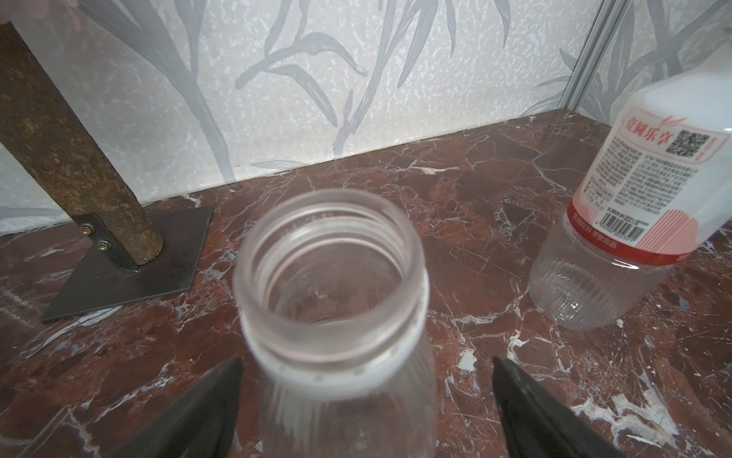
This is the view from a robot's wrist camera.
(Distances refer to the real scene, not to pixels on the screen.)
(1) how far is it pixel (324,135) to pixel (476,208)
Solution: 30 cm
(2) Tell me the distance from the viewpoint to pixel (593,311).
Solution: 21 cm
(3) Compute the depth of pixel (324,135) in camera coordinates.
Solution: 48 cm
(4) If you measured straight from pixel (593,311) to pixel (585,383) with a ruler, what would you get?
Solution: 5 cm
(5) Report the depth value at pixel (113,257).
Solution: 28 cm
